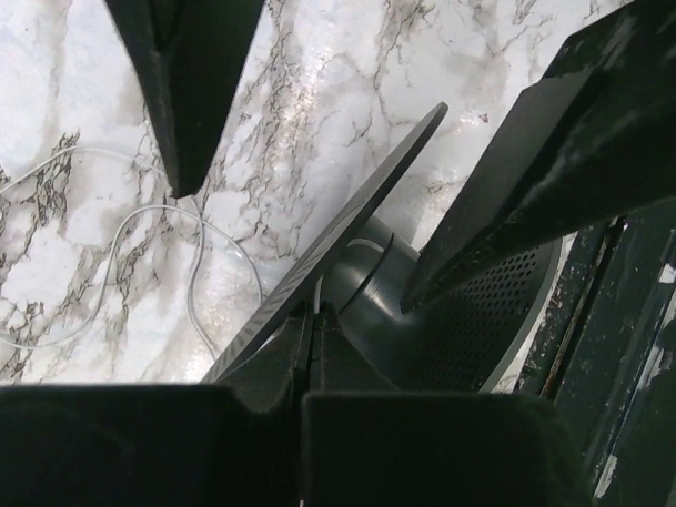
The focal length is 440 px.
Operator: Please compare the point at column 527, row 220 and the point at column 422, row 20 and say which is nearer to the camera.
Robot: the point at column 527, row 220
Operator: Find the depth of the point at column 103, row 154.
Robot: 30.7 cm
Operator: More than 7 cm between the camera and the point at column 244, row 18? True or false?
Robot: true
